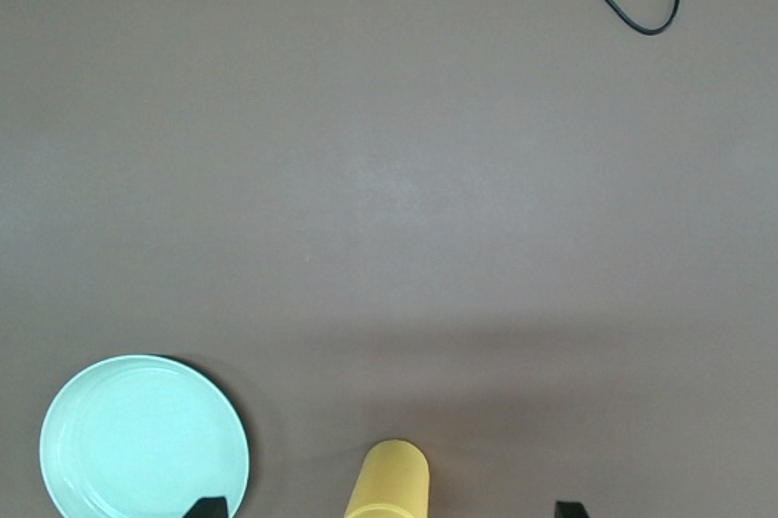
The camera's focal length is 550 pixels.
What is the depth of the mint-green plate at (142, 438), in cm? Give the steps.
Real size ≈ 19.8 cm
Edge pixels: (49, 490), (235, 409)
Size in pixels = sqrt((235 - 49)^2 + (490 - 409)^2) = 203 px
Depth = focal length * real size / size in pixels = 550 * 19.8 / 203 = 53.6 cm
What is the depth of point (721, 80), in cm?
49.4
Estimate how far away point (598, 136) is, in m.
0.50
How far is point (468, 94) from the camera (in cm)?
49.9
